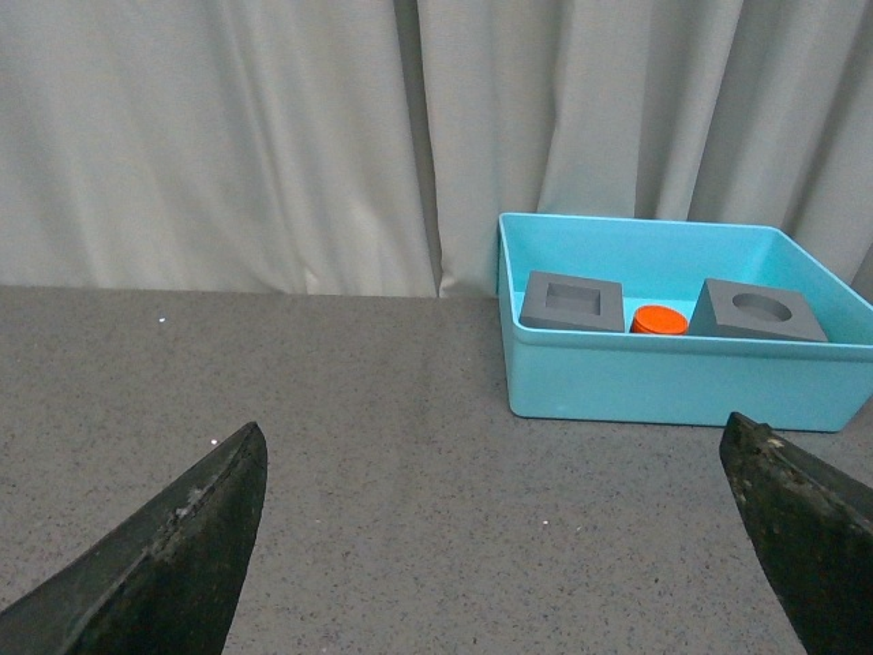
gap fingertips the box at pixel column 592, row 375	370 millimetres
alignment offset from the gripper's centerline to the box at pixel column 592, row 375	120 millimetres right and 187 millimetres down
